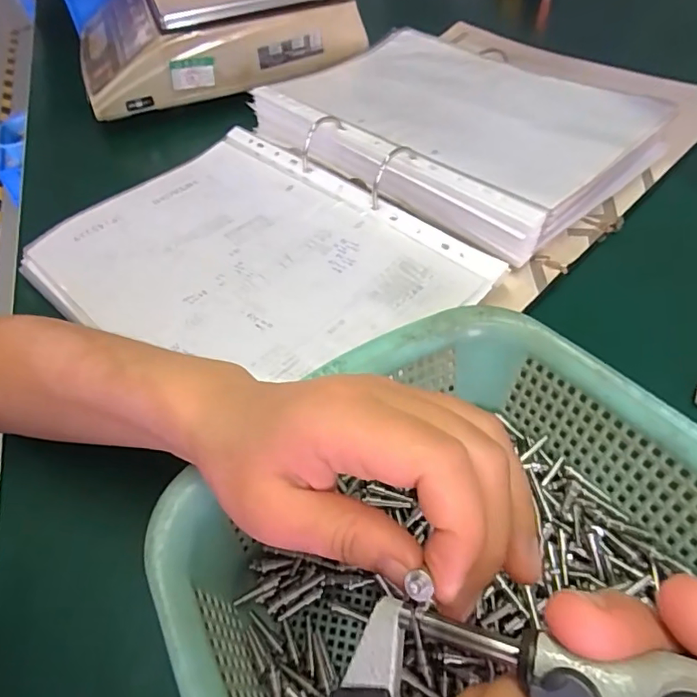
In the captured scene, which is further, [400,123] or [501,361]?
[400,123]

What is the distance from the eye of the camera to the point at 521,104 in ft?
1.63

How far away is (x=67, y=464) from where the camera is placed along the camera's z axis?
0.957ft

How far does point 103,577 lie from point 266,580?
0.09 meters

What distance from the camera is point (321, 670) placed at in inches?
9.18

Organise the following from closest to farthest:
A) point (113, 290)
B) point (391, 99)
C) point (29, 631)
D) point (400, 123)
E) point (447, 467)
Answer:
point (447, 467)
point (29, 631)
point (113, 290)
point (400, 123)
point (391, 99)

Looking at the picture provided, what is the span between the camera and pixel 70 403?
24.9cm

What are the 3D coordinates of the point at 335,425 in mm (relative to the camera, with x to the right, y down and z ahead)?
(-5, 23, 159)

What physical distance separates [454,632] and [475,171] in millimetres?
353

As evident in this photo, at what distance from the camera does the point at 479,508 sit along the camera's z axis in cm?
14.9

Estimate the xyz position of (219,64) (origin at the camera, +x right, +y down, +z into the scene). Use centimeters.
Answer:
(-14.0, -30.6, 53.8)

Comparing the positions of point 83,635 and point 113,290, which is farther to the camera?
point 113,290

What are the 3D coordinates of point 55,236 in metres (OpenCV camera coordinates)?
(-0.241, -0.092, 0.406)

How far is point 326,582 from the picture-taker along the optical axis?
0.845 ft

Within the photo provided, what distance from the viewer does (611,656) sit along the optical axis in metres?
0.12

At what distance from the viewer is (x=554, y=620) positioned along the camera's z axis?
12.8cm

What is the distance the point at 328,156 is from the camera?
467mm

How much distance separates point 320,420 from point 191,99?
0.52 meters

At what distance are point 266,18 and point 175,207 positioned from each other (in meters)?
0.25

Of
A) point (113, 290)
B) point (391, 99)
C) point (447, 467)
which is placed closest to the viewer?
point (447, 467)

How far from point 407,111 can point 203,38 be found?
0.23 m

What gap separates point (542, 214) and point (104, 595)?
0.36 m

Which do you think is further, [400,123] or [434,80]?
[434,80]
